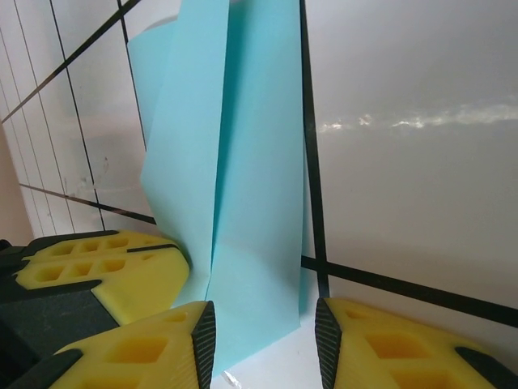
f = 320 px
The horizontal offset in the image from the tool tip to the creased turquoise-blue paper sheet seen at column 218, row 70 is 15 millimeters to the left.
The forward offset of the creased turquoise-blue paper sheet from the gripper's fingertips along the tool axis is 41 millimeters.
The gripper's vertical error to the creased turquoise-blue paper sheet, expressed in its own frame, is 63 millimeters up.
